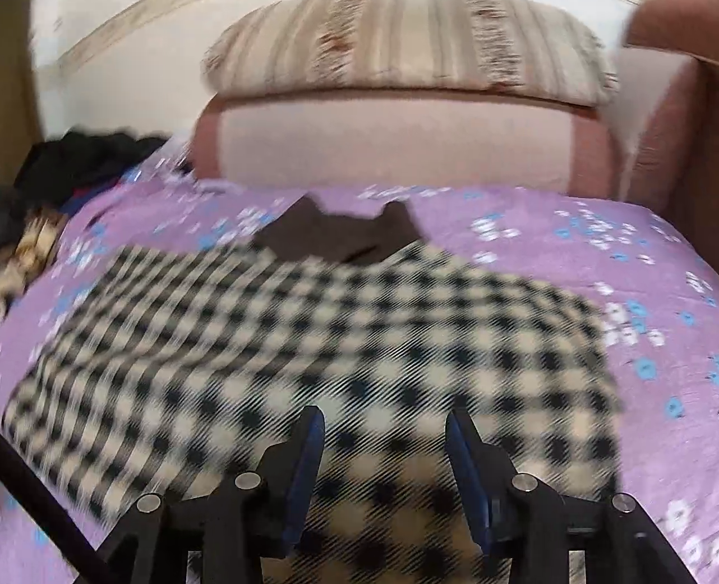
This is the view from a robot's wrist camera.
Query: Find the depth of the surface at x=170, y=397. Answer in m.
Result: Approx. 0.177 m
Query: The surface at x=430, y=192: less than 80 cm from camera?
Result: Yep
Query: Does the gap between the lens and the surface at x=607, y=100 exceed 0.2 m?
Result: Yep
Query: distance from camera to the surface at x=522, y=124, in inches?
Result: Approx. 19.0 in
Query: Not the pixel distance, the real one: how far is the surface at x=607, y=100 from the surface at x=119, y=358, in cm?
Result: Approx. 75.6 cm
